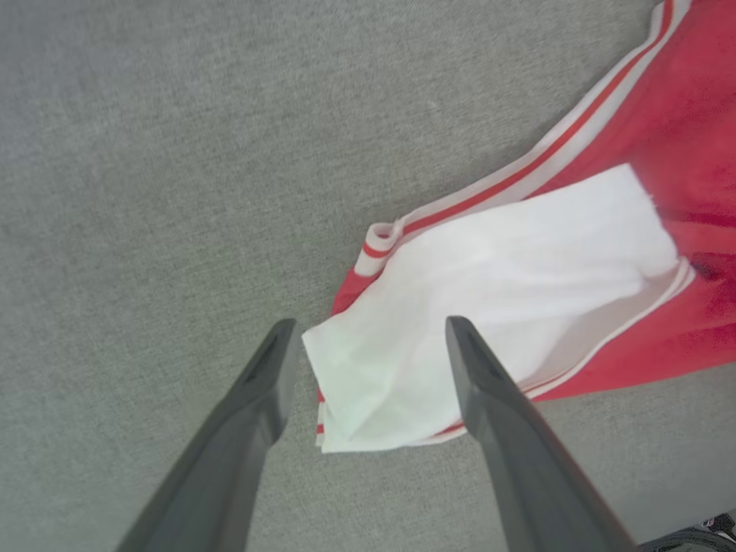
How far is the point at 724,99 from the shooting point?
0.12m

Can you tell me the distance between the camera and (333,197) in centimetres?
14.4

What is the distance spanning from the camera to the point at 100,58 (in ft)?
0.44

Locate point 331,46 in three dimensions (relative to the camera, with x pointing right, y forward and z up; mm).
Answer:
(-13, 134, 84)

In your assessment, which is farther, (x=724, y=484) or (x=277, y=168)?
(x=724, y=484)

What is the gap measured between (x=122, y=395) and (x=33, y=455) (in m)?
0.06

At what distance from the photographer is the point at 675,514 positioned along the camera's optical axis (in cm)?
21.0

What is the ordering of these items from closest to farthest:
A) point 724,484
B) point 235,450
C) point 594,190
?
point 235,450, point 594,190, point 724,484

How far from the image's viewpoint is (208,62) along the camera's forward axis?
13.5 centimetres

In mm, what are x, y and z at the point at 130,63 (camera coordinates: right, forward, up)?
(-88, 135, 79)

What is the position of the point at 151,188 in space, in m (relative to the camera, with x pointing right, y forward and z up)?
(-0.083, 0.143, 0.034)

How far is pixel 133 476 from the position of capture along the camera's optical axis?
6.86 inches

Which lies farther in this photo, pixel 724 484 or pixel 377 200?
pixel 724 484

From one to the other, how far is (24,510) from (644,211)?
31.0cm

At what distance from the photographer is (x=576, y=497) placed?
5.3cm

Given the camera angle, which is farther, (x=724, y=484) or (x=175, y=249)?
(x=724, y=484)

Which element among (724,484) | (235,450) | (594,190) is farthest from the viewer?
(724,484)

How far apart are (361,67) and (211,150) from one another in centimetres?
6.4

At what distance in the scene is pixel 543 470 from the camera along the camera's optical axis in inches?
2.31

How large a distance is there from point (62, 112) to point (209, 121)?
0.06 metres

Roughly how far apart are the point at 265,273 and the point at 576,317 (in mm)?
124

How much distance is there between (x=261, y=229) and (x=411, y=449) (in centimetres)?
11.9

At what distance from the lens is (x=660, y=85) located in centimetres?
13.0
